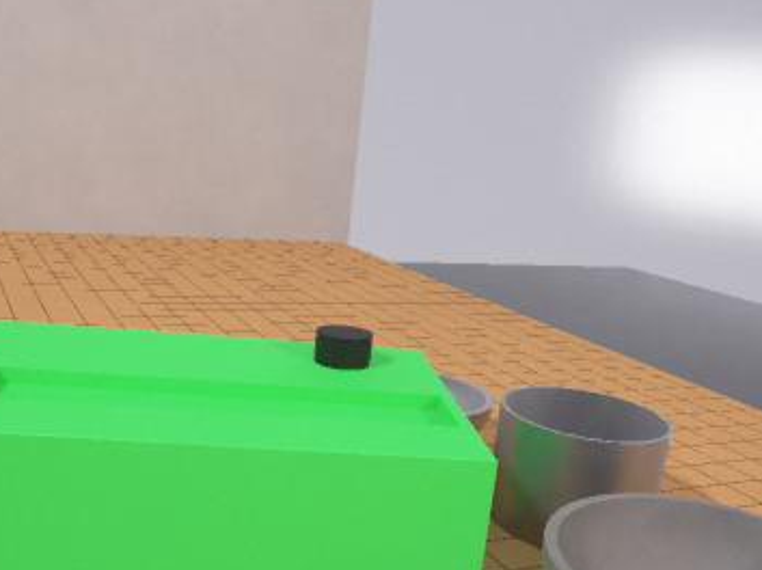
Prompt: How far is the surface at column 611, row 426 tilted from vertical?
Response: about 1 degree

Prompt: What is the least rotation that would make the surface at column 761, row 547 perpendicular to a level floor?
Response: about 9 degrees

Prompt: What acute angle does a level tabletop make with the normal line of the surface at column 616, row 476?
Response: about 1 degree

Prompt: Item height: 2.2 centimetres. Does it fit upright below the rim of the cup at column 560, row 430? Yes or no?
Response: yes

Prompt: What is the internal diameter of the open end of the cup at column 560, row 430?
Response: about 7.3 centimetres

